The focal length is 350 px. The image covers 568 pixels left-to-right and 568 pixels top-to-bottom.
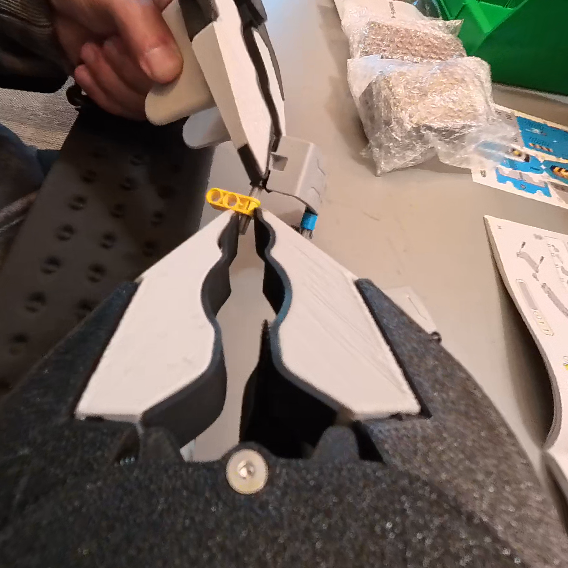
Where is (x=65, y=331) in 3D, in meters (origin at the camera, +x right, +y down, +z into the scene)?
(-0.112, 0.023, 0.170)

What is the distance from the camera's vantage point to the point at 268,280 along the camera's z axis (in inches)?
4.24

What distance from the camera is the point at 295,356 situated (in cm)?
7.7

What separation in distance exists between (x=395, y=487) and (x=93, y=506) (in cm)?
4.2

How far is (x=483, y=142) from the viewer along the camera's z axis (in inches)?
12.41

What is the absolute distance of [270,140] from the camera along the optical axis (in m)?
0.147

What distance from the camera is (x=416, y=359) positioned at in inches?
3.09

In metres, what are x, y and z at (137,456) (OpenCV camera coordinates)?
(-0.026, 0.029, 0.061)

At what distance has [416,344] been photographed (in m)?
0.082

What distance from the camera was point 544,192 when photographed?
1.173 ft

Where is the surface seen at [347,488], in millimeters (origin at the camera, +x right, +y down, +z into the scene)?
(8, 28, 54)

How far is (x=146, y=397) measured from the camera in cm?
6.6

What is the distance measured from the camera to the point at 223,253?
0.345 feet
